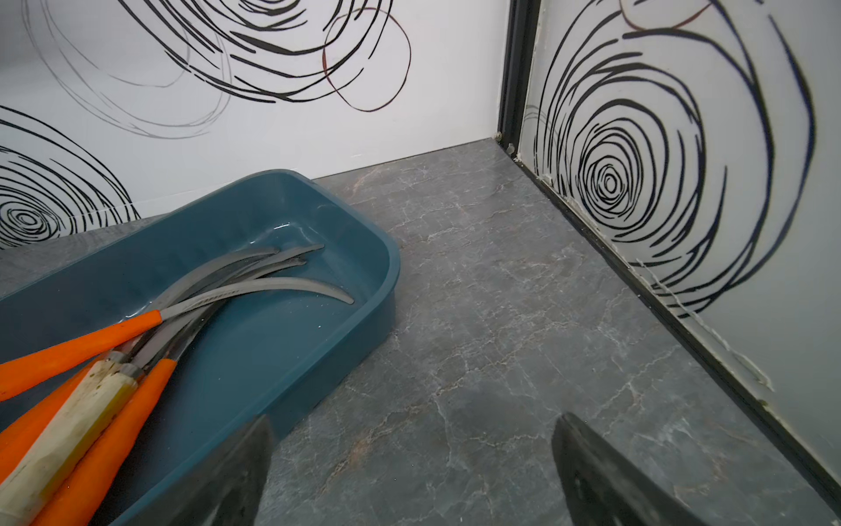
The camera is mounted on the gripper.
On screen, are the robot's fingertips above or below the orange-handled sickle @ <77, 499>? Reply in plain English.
In the photo, the robot's fingertips are above the orange-handled sickle @ <77, 499>.
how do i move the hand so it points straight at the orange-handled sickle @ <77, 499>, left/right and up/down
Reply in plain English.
Go 7.6 in left and 3.9 in down.
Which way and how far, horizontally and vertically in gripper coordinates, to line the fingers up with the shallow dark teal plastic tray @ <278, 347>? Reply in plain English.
Shift 4.7 in left and 3.6 in down.
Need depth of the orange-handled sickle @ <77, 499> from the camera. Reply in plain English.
I'd estimate 6.6 in.
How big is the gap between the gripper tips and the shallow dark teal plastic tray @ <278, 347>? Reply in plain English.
8.0 in in a straight line.
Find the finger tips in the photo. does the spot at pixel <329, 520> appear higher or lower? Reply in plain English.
In the photo, the spot at pixel <329, 520> appears lower than the finger tips.
